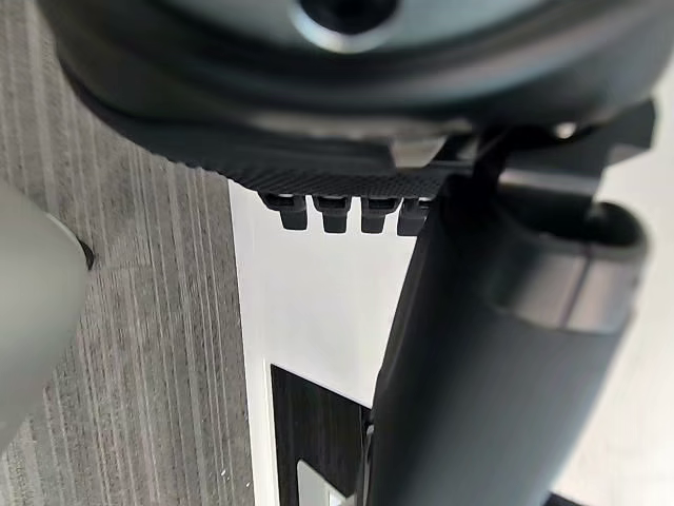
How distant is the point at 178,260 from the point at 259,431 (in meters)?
0.40

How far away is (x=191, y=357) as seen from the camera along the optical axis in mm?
635

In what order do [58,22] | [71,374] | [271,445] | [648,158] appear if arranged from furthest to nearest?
[271,445] > [71,374] > [648,158] > [58,22]

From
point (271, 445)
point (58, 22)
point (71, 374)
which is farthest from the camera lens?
point (271, 445)

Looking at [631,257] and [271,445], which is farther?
[271,445]

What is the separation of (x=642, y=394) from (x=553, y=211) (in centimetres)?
24.3

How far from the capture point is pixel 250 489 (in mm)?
742

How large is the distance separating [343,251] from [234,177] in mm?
338

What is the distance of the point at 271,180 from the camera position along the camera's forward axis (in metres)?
0.07

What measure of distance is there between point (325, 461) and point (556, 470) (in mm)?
521

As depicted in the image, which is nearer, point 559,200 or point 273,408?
point 559,200

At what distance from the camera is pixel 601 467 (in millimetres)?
227

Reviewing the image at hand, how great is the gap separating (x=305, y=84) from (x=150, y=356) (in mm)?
682

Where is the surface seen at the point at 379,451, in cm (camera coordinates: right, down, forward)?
(0.6, 3.6, 6.3)

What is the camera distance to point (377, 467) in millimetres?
64

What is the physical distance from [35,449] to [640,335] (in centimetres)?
79.0

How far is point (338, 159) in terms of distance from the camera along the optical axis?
54 millimetres

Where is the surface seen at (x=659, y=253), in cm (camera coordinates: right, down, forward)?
(18.6, -0.9, 19.0)

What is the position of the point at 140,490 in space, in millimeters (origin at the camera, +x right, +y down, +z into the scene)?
(-399, 419, 594)

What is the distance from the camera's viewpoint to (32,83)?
459 mm

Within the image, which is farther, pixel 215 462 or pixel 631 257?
pixel 215 462

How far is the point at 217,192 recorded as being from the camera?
64.6 cm

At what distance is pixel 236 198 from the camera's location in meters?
0.64
